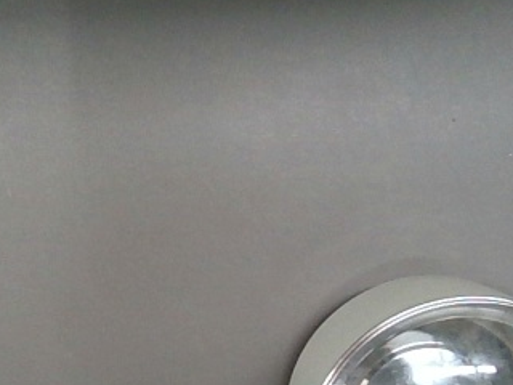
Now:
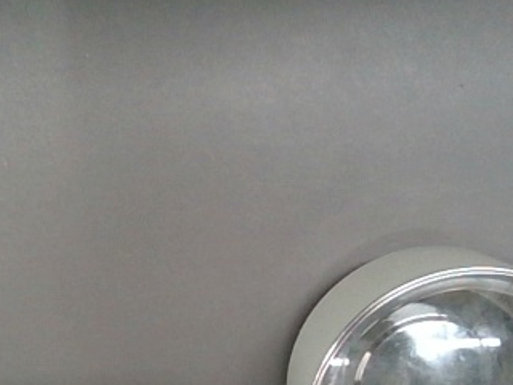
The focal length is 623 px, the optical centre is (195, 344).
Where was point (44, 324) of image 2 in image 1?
[46, 351]
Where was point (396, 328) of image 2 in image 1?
[393, 355]
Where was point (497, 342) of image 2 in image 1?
[492, 369]
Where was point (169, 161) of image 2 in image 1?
[169, 192]
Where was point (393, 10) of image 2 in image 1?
[386, 48]
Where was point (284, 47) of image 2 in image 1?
[281, 83]
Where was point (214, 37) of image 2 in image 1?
[213, 74]
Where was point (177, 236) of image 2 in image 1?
[177, 265]
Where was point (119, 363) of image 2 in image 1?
out of view
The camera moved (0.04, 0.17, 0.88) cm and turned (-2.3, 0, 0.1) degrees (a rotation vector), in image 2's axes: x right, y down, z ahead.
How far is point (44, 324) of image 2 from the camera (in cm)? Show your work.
In image 1: (46, 351)
Lens distortion: small
Corrected for the turn = (46, 351) rotated by (2.3, 0, -0.1) degrees = (46, 326)
Parallax in x = 46 - 44 = 2 px, too small to triangulate
Estimated depth ≈ 59.4 cm
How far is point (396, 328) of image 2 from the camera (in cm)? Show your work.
In image 1: (393, 355)
Lens distortion: small
Corrected for the turn = (393, 355) rotated by (2.3, 0, -0.1) degrees = (393, 330)
Parallax in x = 393 - 396 = -3 px, too small to triangulate
Estimated depth ≈ 54.0 cm
